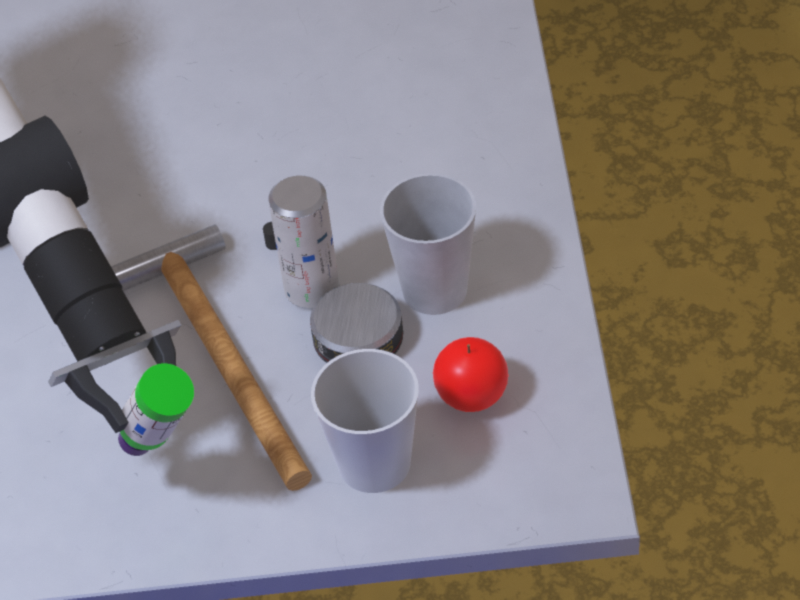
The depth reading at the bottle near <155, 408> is 1.55 m.
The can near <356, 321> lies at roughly 1.76 m from the camera.
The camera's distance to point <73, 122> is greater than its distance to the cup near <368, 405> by 0.33 m.
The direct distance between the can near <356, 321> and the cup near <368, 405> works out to 0.10 m.
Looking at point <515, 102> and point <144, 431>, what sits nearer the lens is point <144, 431>.
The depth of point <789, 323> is 2.76 m.
